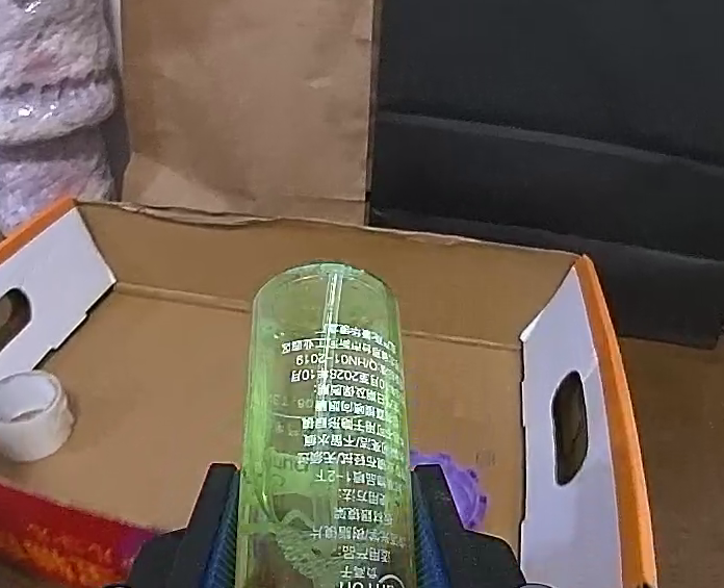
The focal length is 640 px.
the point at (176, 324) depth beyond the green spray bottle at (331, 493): 0.291 m
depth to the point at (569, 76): 0.343 m
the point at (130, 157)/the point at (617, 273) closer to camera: The point at (617, 273)
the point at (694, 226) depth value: 0.365 m
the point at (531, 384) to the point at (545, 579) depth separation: 0.115 m
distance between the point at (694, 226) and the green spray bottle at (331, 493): 0.352 m
